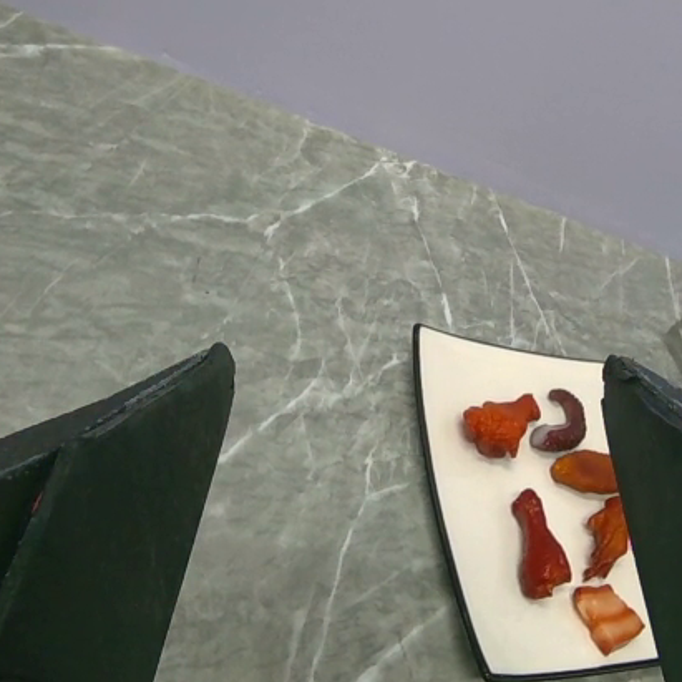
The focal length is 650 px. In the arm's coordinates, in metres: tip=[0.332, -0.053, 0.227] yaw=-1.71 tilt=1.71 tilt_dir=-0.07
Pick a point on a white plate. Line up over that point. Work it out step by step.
White plate: pixel (521, 638)
Spot straight below the gripper: (190, 657)
Offset right in the picture ≈ 0.158 m
Offset up in the picture ≈ 0.032 m
Picture right, in the arm's axes = (cos(yaw), sin(yaw)) = (cos(-1.71), sin(-1.71)) = (-0.139, -0.990)
Picture up, in the arm's axes = (-sin(yaw), cos(yaw)) = (0.990, -0.139)
Move = offset right · picture right + offset up · picture up = 0.158 · (-0.139, -0.990) + 0.032 · (0.990, -0.139) = (0.010, -0.161) m
New position = tip + move = (0.332, -0.053) + (0.010, -0.161) = (0.342, -0.214) m
Distance to move = √(0.010² + (-0.161)²) = 0.161 m
Lined up to begin with (within 0.02 m)? 0.161 ≥ 0.02, so no
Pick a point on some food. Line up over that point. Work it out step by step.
Food: pixel (545, 563)
Spot straight below the gripper: (190, 657)
Offset right in the picture ≈ 0.171 m
Offset up in the picture ≈ 0.070 m
Picture right, in the arm's axes = (cos(yaw), sin(yaw)) = (cos(-1.71), sin(-1.71)) = (-0.139, -0.990)
Picture up, in the arm's axes = (-sin(yaw), cos(yaw)) = (0.990, -0.139)
Move = offset right · picture right + offset up · picture up = 0.171 · (-0.139, -0.990) + 0.070 · (0.990, -0.139) = (0.046, -0.179) m
New position = tip + move = (0.332, -0.053) + (0.046, -0.179) = (0.378, -0.232) m
Distance to move = √(0.046² + (-0.179)²) = 0.185 m
Lined up to begin with (within 0.02 m)? 0.185 ≥ 0.02, so no
